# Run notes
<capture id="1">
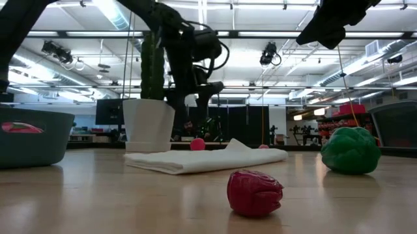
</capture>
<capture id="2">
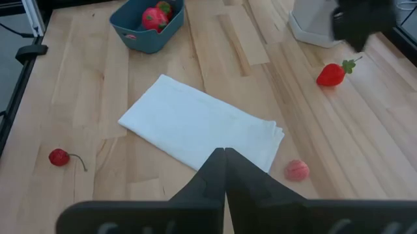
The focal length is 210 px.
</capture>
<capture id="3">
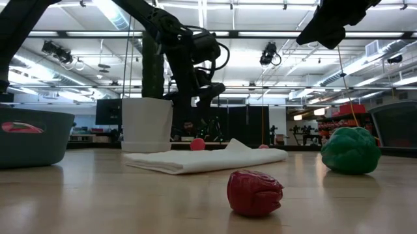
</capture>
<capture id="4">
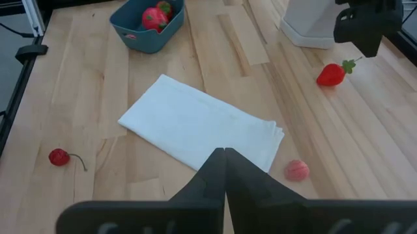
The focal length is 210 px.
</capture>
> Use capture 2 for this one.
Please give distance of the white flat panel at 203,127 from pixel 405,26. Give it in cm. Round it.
roughly 45 cm
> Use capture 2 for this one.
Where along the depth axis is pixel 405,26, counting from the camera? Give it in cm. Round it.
roughly 41 cm
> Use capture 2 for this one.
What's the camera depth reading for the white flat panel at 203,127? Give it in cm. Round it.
roughly 33 cm
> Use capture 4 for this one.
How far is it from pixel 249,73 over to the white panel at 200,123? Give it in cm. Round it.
roughly 14 cm
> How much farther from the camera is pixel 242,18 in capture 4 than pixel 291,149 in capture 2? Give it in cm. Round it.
17 cm
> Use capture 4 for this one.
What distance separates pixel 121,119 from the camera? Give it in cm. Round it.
roughly 34 cm
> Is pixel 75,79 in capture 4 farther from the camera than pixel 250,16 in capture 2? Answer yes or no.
no
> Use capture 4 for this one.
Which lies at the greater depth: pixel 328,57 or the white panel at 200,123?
pixel 328,57
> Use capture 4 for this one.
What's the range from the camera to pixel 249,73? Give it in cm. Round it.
roughly 39 cm
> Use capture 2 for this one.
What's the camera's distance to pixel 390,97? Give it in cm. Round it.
roughly 35 cm
